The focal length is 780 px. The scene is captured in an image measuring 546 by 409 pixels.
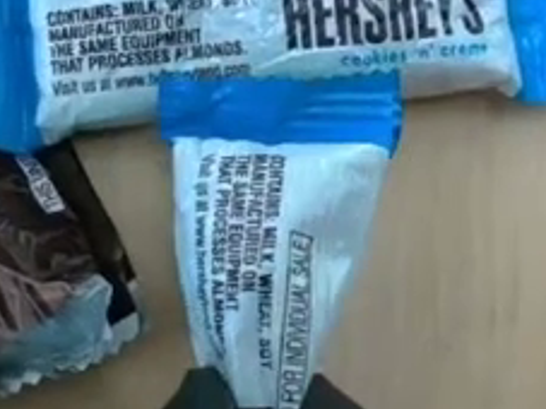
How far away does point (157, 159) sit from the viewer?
118 millimetres

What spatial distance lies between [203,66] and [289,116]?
0.01 meters

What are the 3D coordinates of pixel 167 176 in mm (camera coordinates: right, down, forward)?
(-16, -4, 117)

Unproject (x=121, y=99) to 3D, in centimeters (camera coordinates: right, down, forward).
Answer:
(-2.1, -1.5, 10.9)

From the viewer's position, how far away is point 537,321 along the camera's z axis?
0.12 metres

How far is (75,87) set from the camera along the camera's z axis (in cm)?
10.7

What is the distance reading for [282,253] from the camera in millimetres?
100

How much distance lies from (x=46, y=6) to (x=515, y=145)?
7.5 centimetres

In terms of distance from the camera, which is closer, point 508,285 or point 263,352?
point 263,352

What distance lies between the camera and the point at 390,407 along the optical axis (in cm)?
11.8

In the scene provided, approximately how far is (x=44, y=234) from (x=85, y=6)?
0.104ft

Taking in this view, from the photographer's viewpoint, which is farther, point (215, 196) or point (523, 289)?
point (523, 289)

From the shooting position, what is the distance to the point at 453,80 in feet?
0.40

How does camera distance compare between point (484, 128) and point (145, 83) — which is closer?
point (145, 83)

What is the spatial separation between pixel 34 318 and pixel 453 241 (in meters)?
0.07

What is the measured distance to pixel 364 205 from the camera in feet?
0.34

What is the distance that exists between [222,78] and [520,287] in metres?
0.06

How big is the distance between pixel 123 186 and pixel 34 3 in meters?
0.03

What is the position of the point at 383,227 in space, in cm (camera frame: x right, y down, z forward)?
(1.7, 0.4, 12.3)

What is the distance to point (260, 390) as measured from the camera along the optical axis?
97 millimetres

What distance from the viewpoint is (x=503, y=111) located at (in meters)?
0.13
